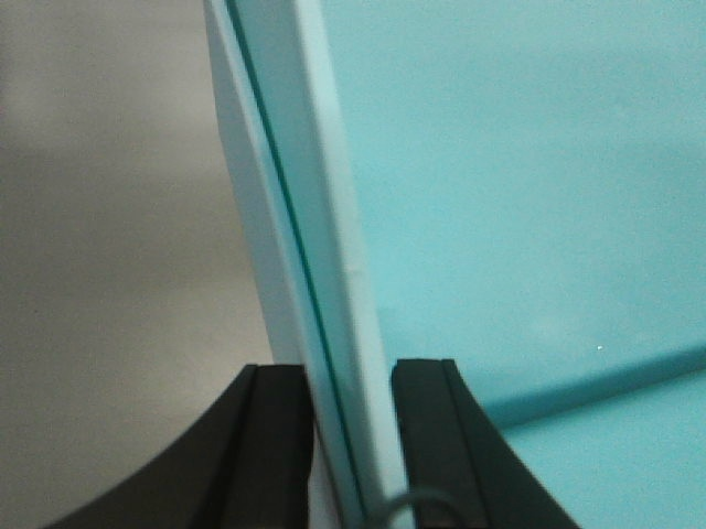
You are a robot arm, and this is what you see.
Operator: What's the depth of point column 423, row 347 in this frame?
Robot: Roughly 19 centimetres from the viewpoint.
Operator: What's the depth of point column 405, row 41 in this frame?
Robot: Roughly 19 centimetres from the viewpoint.
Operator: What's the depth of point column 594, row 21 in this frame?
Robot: Roughly 22 centimetres from the viewpoint.
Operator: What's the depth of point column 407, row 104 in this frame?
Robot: Roughly 19 centimetres from the viewpoint.
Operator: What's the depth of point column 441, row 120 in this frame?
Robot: Roughly 19 centimetres from the viewpoint.
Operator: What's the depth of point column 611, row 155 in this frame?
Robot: Roughly 22 centimetres from the viewpoint.
